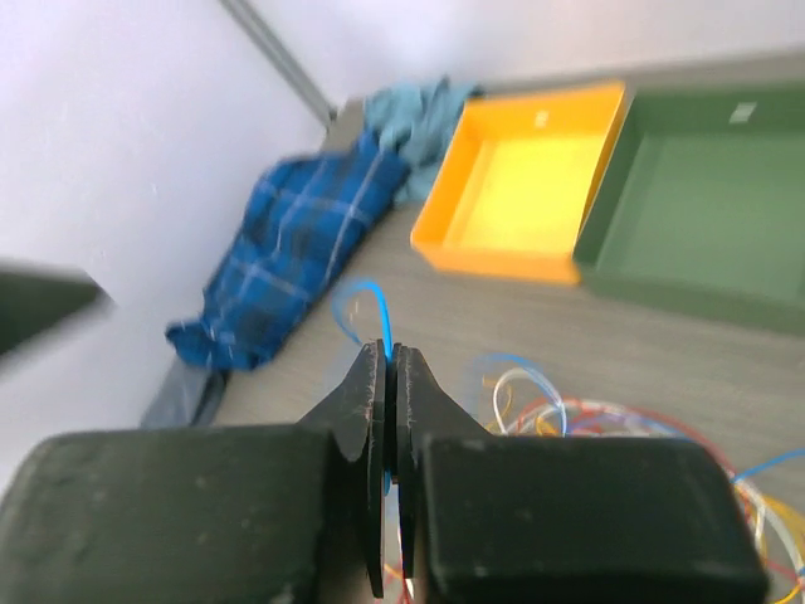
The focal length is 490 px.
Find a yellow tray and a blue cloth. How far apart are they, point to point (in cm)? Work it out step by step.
Yellow tray: at (512, 194), depth ≈ 57.1 cm
Blue cloth: at (311, 210), depth ≈ 64.4 cm
Gap in the image plane ≈ 24.7 cm
Depth gap = 64.4 - 57.1 = 7.3 cm
Straight-line distance = √(gap in the image plane² + depth gap²) = √(24.7² + 7.3²) = 25.8 cm
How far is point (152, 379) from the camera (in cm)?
74.9
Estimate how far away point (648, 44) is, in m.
0.54
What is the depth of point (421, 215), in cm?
54.8
